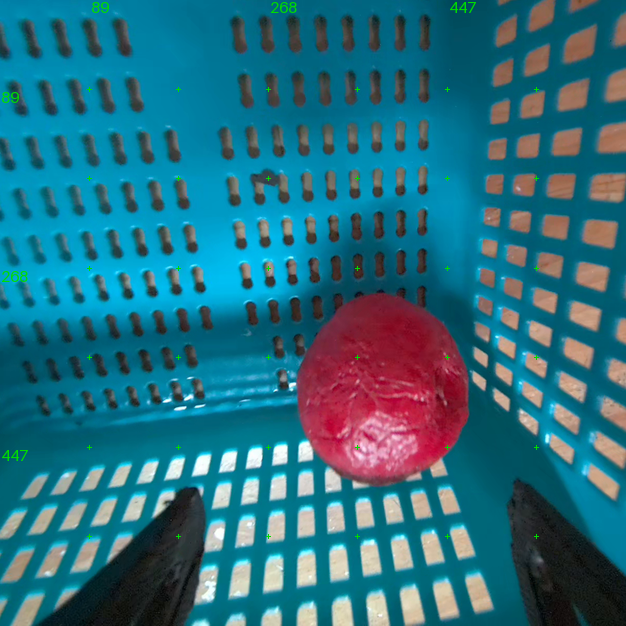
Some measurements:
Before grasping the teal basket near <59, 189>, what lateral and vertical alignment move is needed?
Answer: left: 10.4 cm, up: 6.5 cm
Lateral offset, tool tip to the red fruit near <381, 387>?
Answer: right: 0.8 cm
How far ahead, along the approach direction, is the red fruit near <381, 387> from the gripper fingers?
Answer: 2.0 cm
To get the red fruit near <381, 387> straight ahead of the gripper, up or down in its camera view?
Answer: up
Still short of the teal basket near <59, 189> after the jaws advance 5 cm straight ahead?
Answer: yes
